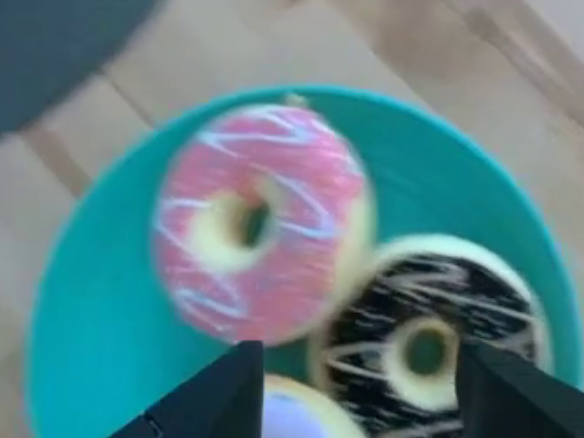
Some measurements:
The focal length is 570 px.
Prompt: After a 90-degree clockwise rotation of the image, is the bright pink donut near <260, 224> positioned above or below the chocolate donut near <429, 356>?
Response: Above.

Prompt: Picture a shutter sliding up over the image from the bottom. Which gets covered first: the chocolate donut near <429, 356> or the bright pink donut near <260, 224>?
Response: The chocolate donut.

Prompt: With the photo rotated by two full turns, is the chocolate donut near <429, 356> to the left or right of the bright pink donut near <260, 224>?
Response: Right.

